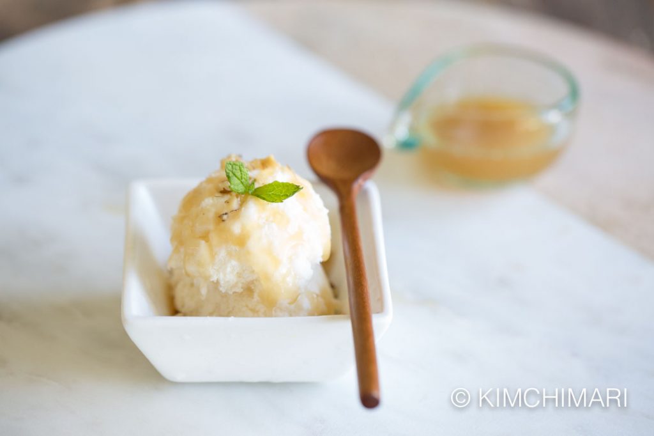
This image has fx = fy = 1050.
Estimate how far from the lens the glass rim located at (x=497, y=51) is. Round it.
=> 23 inches
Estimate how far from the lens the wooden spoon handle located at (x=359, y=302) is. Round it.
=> 15 inches
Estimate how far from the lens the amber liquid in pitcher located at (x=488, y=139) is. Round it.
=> 21 inches
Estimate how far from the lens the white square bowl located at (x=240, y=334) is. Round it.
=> 15 inches
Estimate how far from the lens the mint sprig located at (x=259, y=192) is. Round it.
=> 15 inches
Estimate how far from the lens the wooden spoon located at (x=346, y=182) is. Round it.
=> 17 inches
